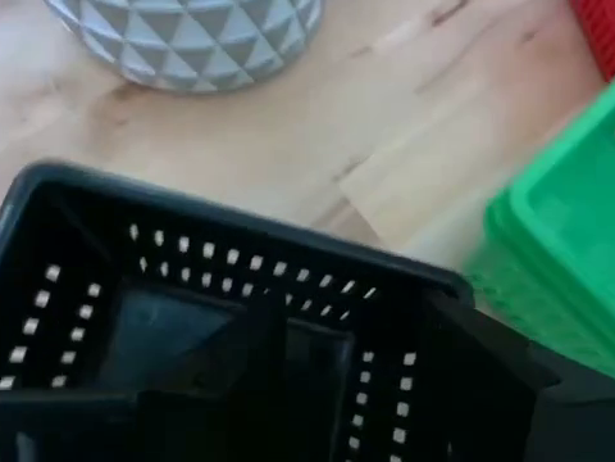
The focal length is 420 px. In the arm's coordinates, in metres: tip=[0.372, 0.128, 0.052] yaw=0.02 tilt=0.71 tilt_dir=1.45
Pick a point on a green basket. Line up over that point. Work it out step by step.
Green basket: pixel (606, 180)
Going straight down, the gripper lands at: (333, 323)
Gap right in the picture ≈ 0.127 m
Gap up in the picture ≈ 0.067 m
Picture right, in the arm's axes = (cos(yaw), sin(yaw)) = (cos(0.02), sin(0.02)) = (1.000, 0.020)
Picture up, in the arm's axes = (-sin(yaw), cos(yaw)) = (-0.020, 1.000)
Move = gap right * picture right + gap up * picture up = 0.127 * (1.000, 0.020) + 0.067 * (-0.020, 1.000) = (0.126, 0.070) m
Goal = tip + move = (0.372, 0.128) + (0.126, 0.070) = (0.498, 0.198) m
Length of the move = sqrt(0.126^2 + 0.070^2) = 0.144 m
Lined up before the move (within 0.02 m)? 0.144 >= 0.02, so no
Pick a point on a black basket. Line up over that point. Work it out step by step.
Black basket: pixel (119, 267)
Going straight down, the gripper lands at: (333, 323)
Gap right in the picture ≈ -0.072 m
Gap up in the picture ≈ 0.017 m
Picture right, in the arm's axes = (cos(yaw), sin(yaw)) = (cos(0.02), sin(0.02)) = (1.000, 0.020)
Picture up, in the arm's axes = (-sin(yaw), cos(yaw)) = (-0.020, 1.000)
Move = gap right * picture right + gap up * picture up = -0.072 * (1.000, 0.020) + 0.017 * (-0.020, 1.000) = (-0.072, 0.016) m
Goal = tip + move = (0.372, 0.128) + (-0.072, 0.016) = (0.300, 0.144) m
Length of the move = sqrt((-0.072)^2 + 0.016^2) = 0.074 m
Lined up before the move (within 0.02 m)? 0.074 >= 0.02, so no
